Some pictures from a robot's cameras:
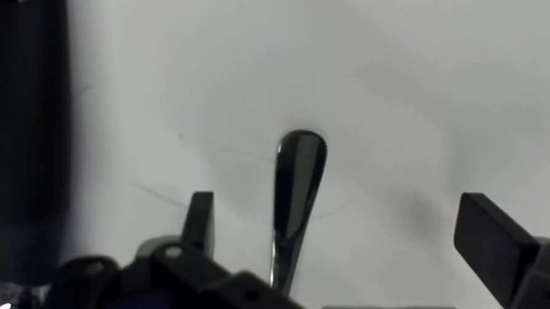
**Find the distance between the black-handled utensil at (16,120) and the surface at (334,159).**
11.5cm

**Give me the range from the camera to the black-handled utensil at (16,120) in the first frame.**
14.4cm

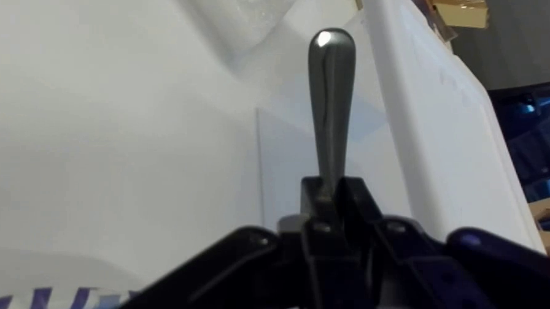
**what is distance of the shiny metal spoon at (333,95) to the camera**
17.5cm

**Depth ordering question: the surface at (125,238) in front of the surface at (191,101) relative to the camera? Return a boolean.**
true

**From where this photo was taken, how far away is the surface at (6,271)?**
16.8cm

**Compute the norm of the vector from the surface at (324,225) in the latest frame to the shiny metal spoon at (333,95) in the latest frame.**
6.3cm

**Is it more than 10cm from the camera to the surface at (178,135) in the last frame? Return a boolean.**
true

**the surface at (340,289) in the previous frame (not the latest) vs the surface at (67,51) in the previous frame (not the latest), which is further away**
the surface at (340,289) in the previous frame (not the latest)

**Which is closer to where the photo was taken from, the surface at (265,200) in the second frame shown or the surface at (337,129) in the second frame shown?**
the surface at (337,129) in the second frame shown

